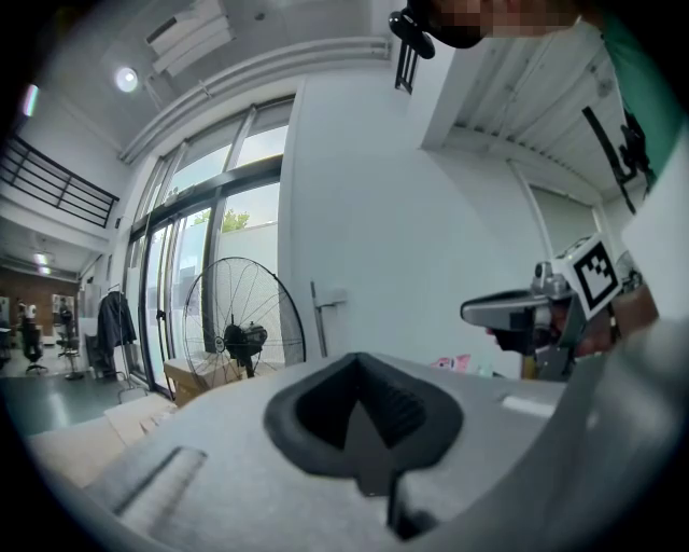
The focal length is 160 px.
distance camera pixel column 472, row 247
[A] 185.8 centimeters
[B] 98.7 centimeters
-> B
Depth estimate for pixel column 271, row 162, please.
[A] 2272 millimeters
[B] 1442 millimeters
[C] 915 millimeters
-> B
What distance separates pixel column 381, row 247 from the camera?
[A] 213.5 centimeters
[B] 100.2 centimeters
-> B
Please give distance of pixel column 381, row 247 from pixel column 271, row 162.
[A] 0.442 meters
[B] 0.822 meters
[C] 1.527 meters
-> C
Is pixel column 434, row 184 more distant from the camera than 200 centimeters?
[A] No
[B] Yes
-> A
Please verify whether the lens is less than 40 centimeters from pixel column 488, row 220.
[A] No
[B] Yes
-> A
